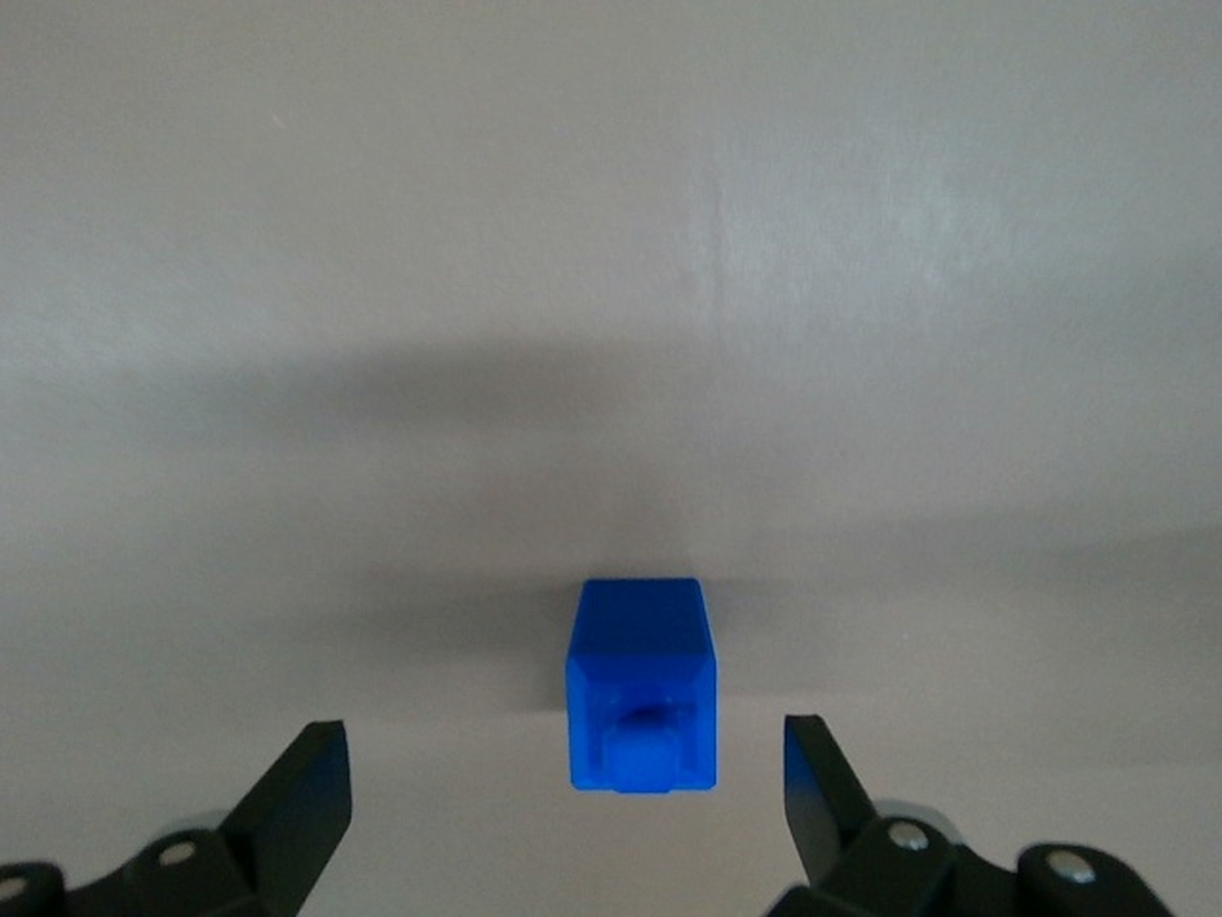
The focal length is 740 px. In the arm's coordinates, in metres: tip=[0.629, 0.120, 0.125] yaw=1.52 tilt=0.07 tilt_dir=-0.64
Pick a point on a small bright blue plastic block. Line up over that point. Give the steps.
Small bright blue plastic block: pixel (642, 663)
Going straight down, the gripper lands at: (609, 533)
Offset right in the image ≈ 0.013 m
Offset up in the image ≈ -0.021 m
Image right, in the arm's axes = (cos(yaw), sin(yaw)) = (cos(1.52), sin(1.52)) = (0.051, 0.999)
Image up, in the arm's axes = (-sin(yaw), cos(yaw)) = (-0.999, 0.051)
Move = offset right × image right + offset up × image up = 0.013 × (0.051, 0.999) + (-0.021) × (-0.999, 0.051) = (0.022, 0.012) m
New position = tip + move = (0.629, 0.120) + (0.022, 0.012) = (0.651, 0.132) m
Length of the move = √(0.022² + 0.012²) = 0.025 m
Lined up before the move (within 0.02 m)? 0.025 ≥ 0.02, so no
